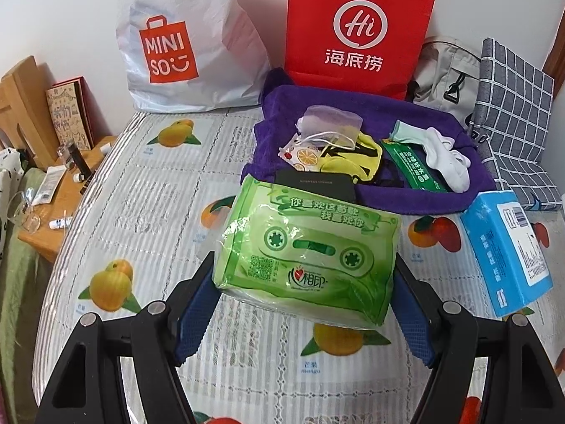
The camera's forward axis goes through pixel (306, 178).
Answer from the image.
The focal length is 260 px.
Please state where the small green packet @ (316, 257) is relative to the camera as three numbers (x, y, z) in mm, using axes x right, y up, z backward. (5, -27, -98)
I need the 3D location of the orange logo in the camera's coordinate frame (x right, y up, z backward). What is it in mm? (-182, 187, -269)
